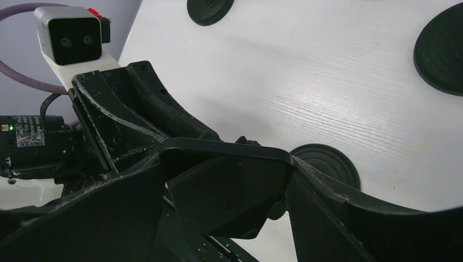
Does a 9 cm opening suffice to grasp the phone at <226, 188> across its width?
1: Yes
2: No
1
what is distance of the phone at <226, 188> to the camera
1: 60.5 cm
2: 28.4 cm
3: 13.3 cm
3
